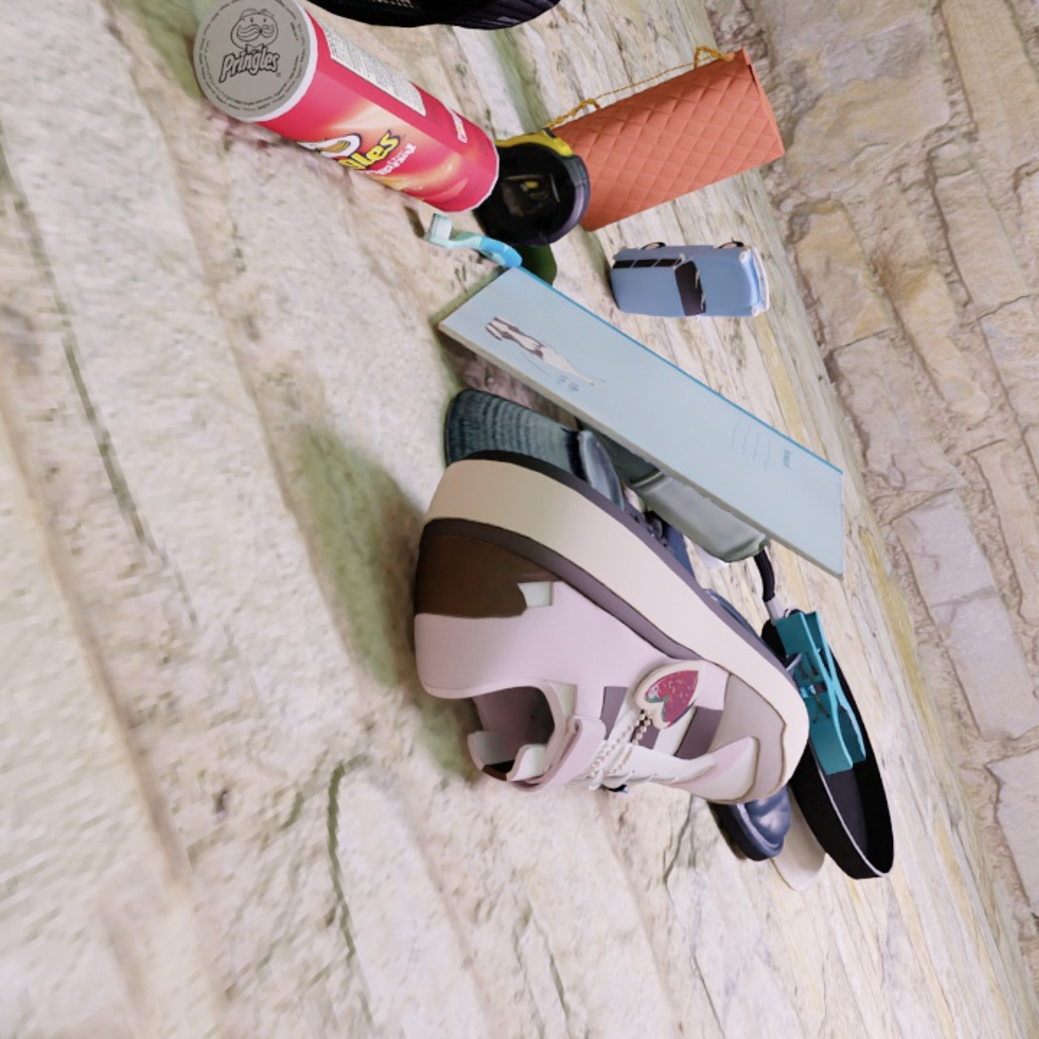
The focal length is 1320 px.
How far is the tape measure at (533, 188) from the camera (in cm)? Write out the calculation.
Edge pixels: (543, 129), (543, 246)
True span across the view ≈ 7.2 cm
Span in pixels = 246 - 129 = 117 px
Distance = focal length × true span / span in pixels = 1320 × 7.2 / 117 = 81.2 cm
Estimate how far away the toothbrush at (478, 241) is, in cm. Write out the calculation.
Edge pixels: (430, 222), (520, 266)
True span across the view ≈ 5.9 cm
Span in pixels = √((520 - 430)² + (266 - 222)²) = 100 px
Distance = focal length × true span / span in pixels = 1320 × 5.9 / 100 = 77.9 cm
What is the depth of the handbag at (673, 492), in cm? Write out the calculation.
Edge pixels: (598, 434), (764, 545)
True span across the view ≈ 13.4 cm
Span in pixels = √((764 - 598)² + (545 - 434)²) = 200 px
Distance = focal length × true span / span in pixels = 1320 × 13.4 / 200 = 88.4 cm
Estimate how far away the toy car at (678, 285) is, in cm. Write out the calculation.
Edge pixels: (608, 279), (767, 279)
True span across the view ≈ 12.9 cm
Span in pixels = 767 - 608 = 159 px
Distance = focal length × true span / span in pixels = 1320 × 12.9 / 159 = 107.1 cm
